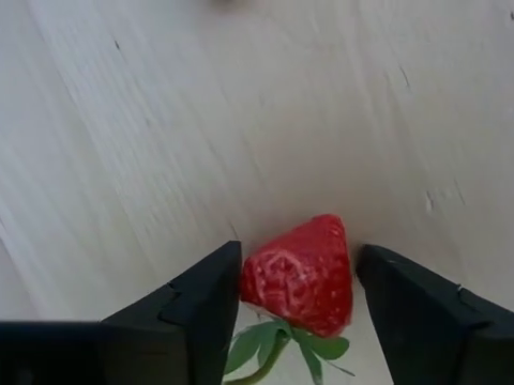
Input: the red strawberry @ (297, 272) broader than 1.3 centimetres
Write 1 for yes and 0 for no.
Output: 1
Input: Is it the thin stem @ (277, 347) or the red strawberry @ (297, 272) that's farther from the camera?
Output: The thin stem.
